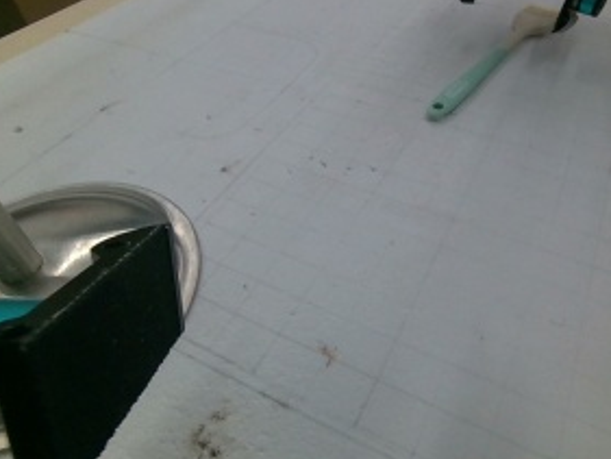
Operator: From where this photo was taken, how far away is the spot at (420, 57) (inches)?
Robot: 14.2 inches from the camera.
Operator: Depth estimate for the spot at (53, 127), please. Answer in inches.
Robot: I'd estimate 13.2 inches.
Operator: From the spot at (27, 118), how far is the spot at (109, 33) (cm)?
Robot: My estimate is 12.6 centimetres.
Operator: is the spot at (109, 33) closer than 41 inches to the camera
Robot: Yes
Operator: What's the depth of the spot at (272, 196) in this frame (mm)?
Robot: 270 millimetres.
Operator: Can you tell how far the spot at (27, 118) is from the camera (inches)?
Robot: Somewhere near 13.6 inches.
